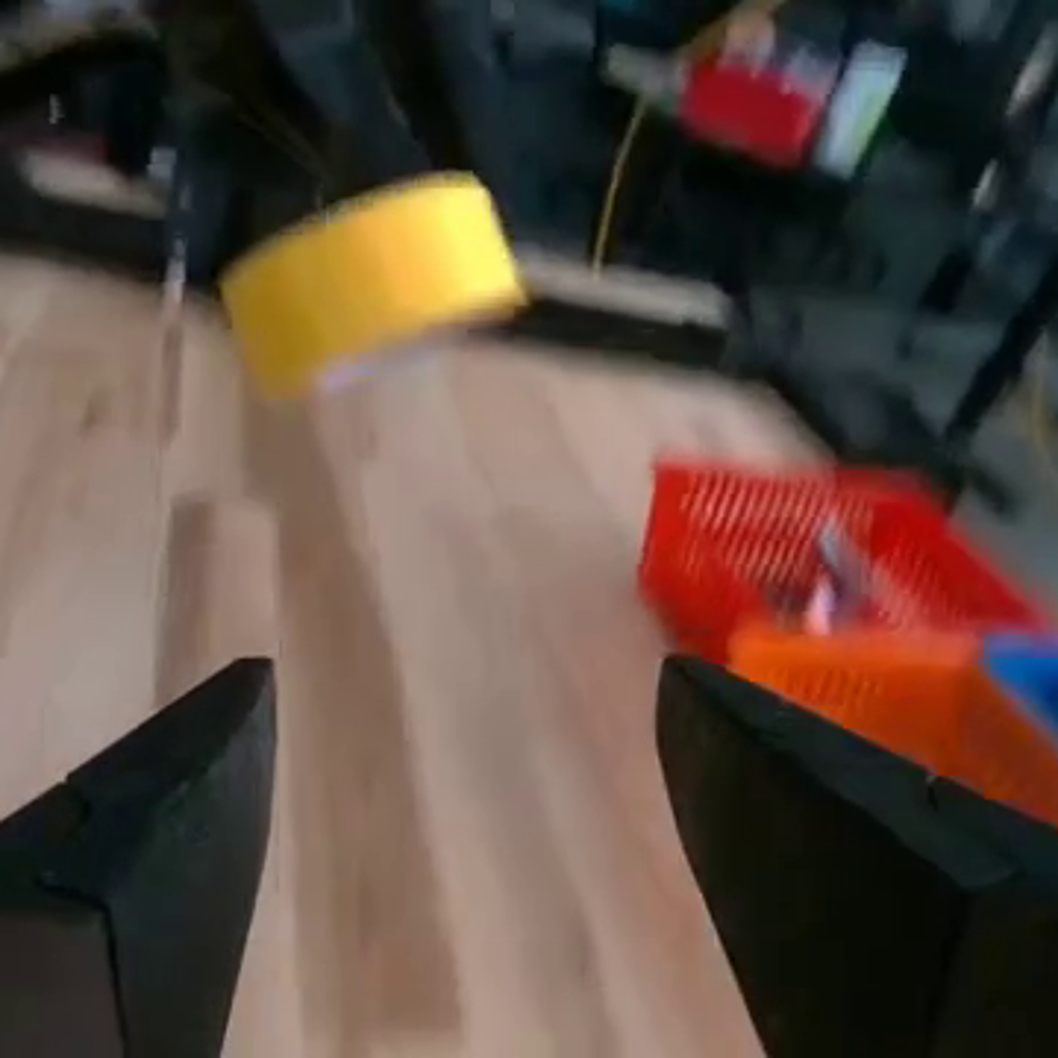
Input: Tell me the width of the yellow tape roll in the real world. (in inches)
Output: It's about 1.1 in across.
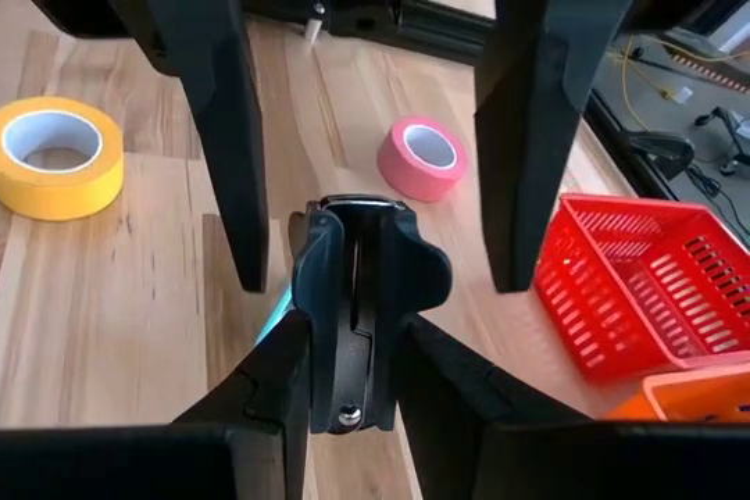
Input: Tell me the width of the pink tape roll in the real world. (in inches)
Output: It's about 2.2 in across.
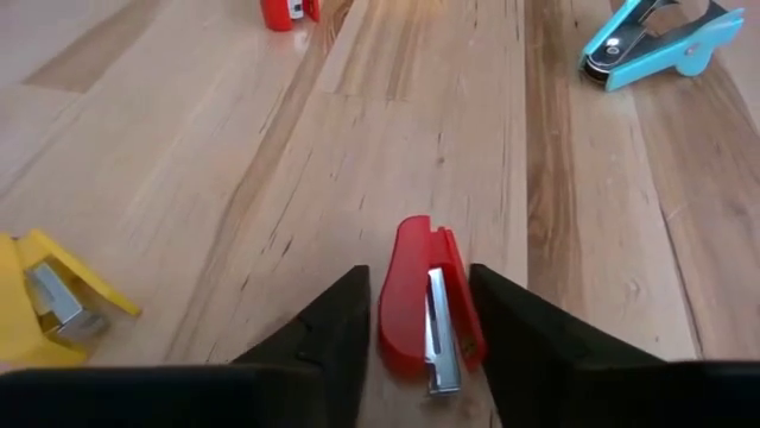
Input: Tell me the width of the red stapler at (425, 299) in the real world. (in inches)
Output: It's about 0.9 in across.
